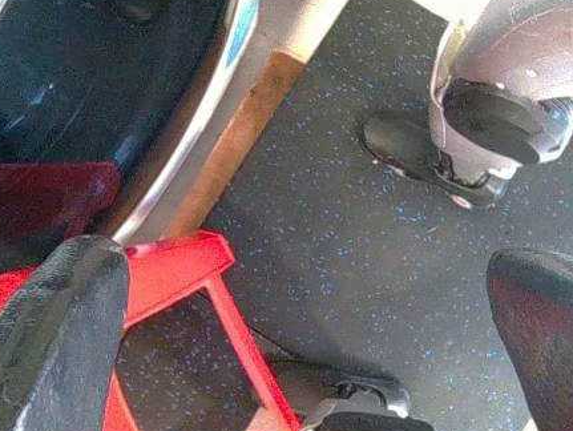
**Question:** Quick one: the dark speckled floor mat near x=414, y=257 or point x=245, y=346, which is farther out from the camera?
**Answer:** I'd go with the dark speckled floor mat near x=414, y=257.

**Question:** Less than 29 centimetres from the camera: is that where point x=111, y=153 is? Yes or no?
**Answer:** No.

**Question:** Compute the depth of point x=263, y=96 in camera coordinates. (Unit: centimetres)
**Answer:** Around 76.7 centimetres.

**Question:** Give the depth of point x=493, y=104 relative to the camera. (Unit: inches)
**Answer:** It's 13.0 inches away.

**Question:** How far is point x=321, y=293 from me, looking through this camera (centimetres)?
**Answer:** About 68.8 centimetres from the camera.

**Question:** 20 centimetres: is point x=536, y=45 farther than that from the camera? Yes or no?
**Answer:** Yes.

